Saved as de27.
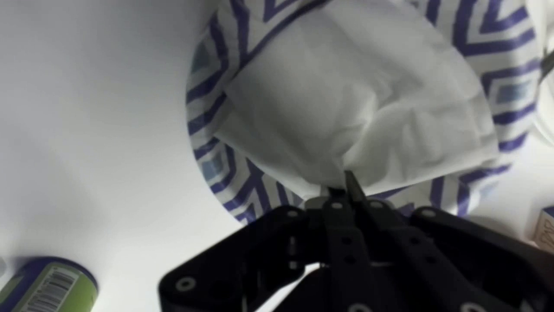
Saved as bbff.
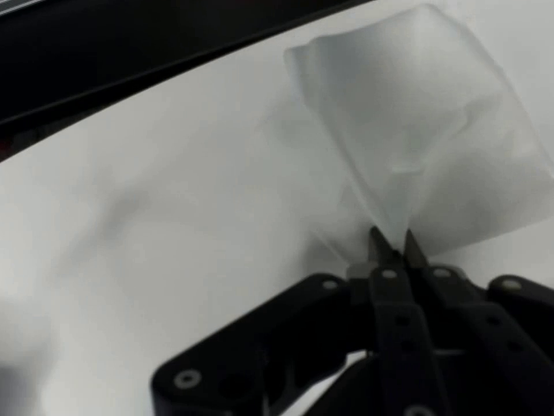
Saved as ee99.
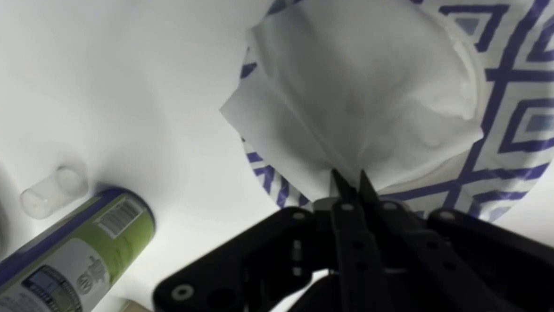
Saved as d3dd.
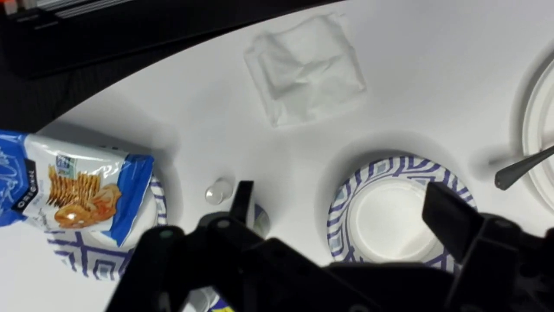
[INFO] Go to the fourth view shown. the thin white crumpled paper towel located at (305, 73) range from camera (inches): 14.0
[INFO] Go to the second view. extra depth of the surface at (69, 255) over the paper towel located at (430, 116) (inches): 2.1
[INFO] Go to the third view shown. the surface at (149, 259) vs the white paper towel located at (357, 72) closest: white paper towel located at (357, 72)
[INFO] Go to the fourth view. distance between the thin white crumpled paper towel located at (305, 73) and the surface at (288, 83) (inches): 0.9
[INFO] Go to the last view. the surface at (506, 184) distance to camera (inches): 12.0
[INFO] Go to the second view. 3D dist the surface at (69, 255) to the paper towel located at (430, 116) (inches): 7.1
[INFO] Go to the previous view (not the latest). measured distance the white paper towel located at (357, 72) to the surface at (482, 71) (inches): 2.4
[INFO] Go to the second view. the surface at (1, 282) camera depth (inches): 8.7
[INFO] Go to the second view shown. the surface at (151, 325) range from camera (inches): 8.1
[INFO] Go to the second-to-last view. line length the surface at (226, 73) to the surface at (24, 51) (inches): 5.2
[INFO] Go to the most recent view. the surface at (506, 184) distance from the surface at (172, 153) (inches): 14.1
